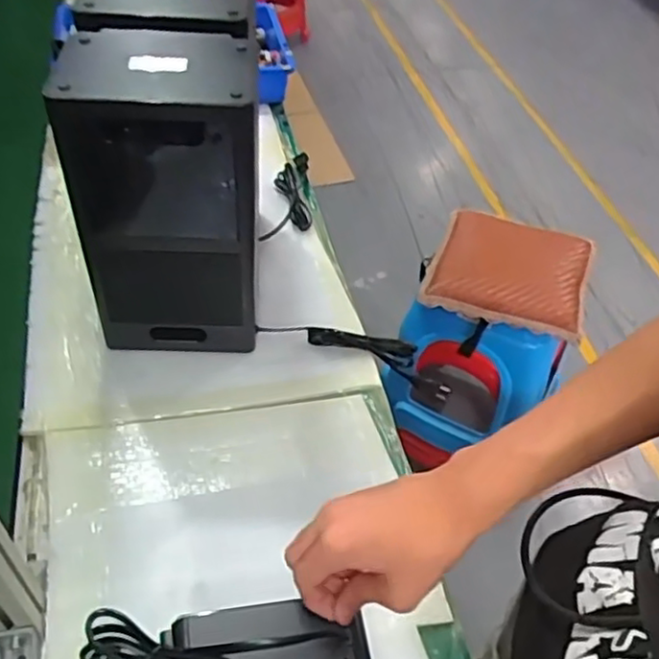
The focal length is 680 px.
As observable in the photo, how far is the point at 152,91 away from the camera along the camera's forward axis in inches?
24.52

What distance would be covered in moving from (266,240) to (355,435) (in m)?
0.346

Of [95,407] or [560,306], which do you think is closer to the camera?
[95,407]

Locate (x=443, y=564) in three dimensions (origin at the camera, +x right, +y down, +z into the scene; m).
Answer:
(0.071, 0.146, 0.425)

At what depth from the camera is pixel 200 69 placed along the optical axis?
67.3 cm

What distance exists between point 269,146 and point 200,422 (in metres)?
0.623

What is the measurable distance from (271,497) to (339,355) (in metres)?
0.220

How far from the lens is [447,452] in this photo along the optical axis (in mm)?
1426

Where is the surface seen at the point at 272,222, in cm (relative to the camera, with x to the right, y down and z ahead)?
(-8.9, -16.8, 106.7)

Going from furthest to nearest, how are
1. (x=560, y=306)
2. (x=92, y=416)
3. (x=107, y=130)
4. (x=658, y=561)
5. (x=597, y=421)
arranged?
1. (x=560, y=306)
2. (x=92, y=416)
3. (x=107, y=130)
4. (x=597, y=421)
5. (x=658, y=561)

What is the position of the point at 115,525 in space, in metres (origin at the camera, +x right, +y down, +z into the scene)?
(-0.223, 0.204, 0.701)

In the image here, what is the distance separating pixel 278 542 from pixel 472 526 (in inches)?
13.61

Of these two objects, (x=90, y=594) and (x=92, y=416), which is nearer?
(x=90, y=594)

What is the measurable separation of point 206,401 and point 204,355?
2.69 inches

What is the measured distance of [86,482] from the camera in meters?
0.735

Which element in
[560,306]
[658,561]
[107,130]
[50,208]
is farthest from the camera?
[560,306]

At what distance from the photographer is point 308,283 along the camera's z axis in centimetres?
101.6

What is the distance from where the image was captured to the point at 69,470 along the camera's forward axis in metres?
0.745

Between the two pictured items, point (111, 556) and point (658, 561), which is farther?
point (111, 556)

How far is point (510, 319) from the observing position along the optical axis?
1264 millimetres

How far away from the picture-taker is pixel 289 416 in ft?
2.720

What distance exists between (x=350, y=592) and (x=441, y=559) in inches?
2.89

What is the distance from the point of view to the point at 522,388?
53.71 inches
